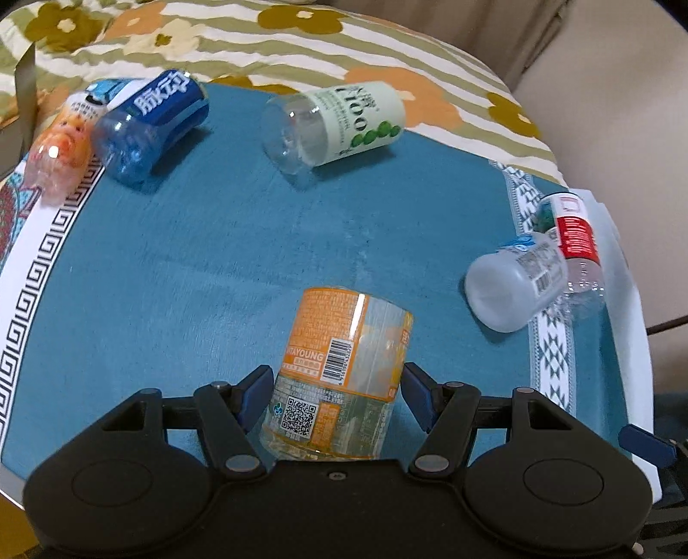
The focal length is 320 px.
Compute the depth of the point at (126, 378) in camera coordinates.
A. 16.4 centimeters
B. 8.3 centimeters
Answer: A
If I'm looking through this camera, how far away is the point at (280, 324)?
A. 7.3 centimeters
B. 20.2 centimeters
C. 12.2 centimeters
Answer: B
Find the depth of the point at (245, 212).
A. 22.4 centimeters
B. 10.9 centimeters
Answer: A
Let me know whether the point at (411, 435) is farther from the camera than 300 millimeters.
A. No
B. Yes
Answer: A
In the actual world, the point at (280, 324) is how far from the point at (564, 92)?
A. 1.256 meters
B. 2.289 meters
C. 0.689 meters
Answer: A
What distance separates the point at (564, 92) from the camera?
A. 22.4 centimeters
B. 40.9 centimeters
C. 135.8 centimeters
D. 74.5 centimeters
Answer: D
